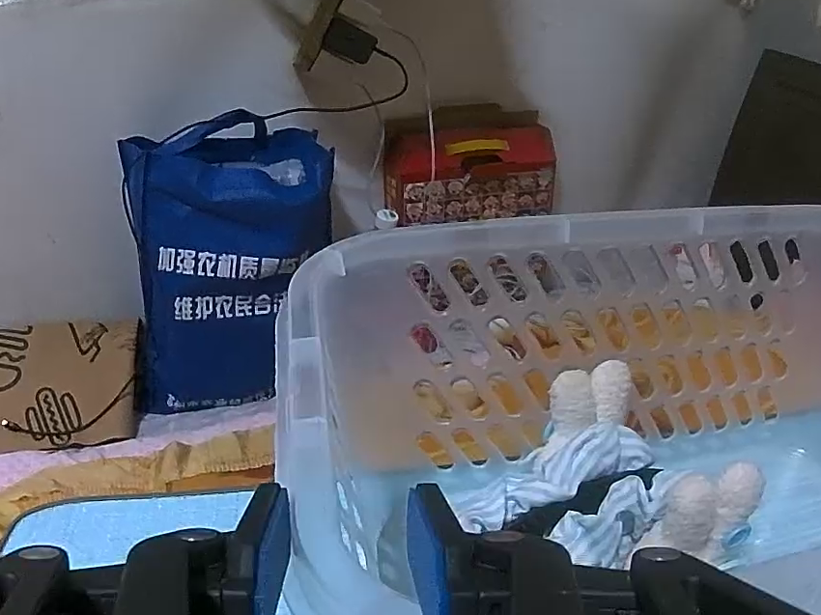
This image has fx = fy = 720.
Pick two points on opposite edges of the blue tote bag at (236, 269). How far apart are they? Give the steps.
Actual size ~ 38.5 cm
Endpoints: (220, 114), (251, 401)
Size in pixels = sqrt((251 - 220)**2 + (401 - 114)**2) = 289 px
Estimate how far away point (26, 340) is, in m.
0.961
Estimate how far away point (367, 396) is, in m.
0.281
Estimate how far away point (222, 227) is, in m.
0.852
